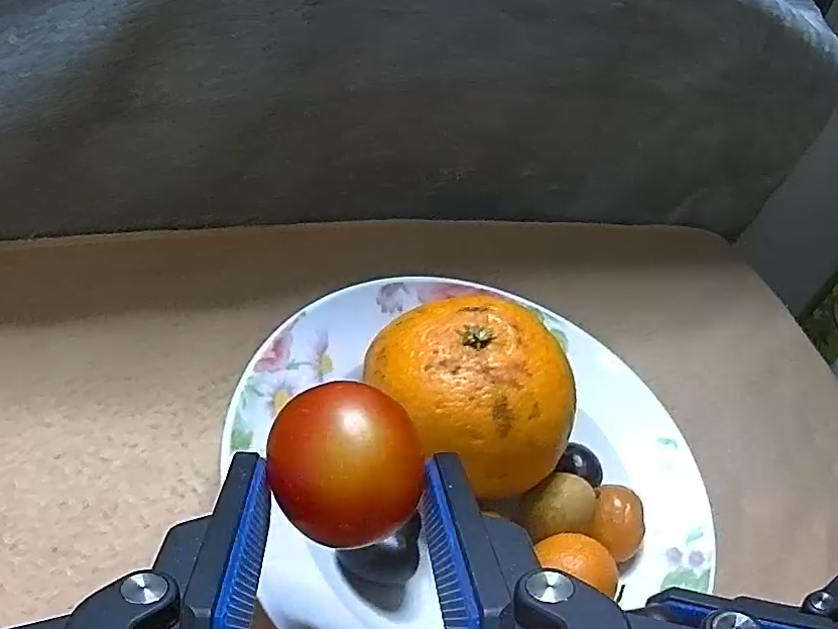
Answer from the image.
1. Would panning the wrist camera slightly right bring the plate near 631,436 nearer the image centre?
yes
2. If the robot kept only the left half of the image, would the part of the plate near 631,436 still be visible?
no
